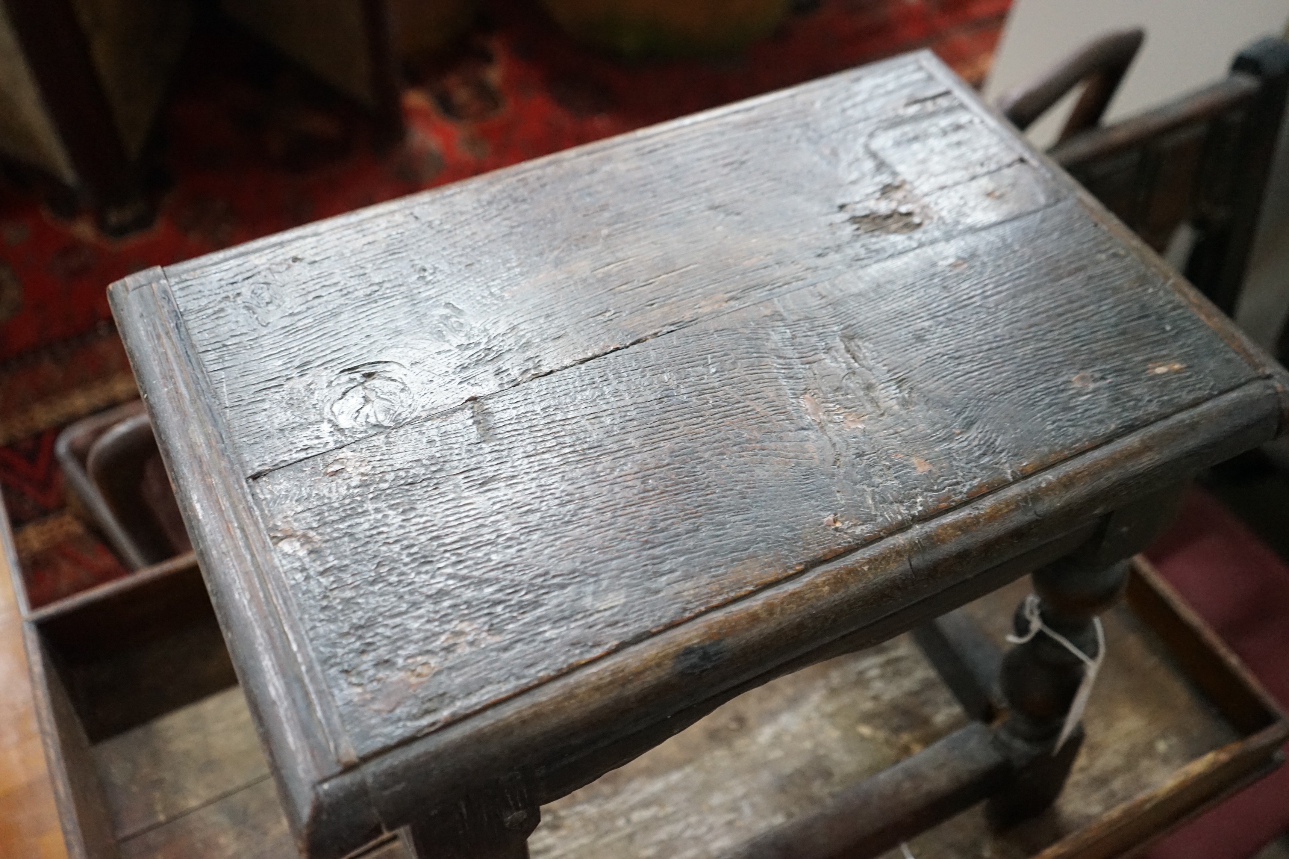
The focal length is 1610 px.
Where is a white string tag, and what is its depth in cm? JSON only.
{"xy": [1069, 645], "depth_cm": 83.1}
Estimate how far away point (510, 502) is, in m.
0.687
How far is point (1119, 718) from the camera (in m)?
1.010
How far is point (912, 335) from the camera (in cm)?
75.1
